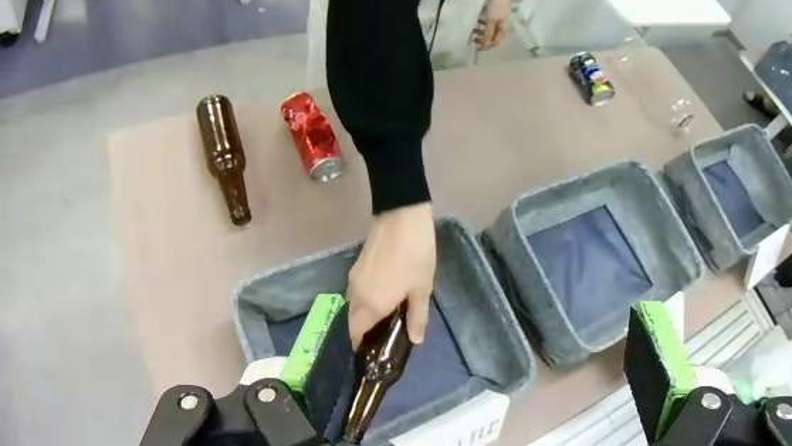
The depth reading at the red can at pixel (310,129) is 725mm.
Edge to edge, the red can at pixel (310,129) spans 59mm.
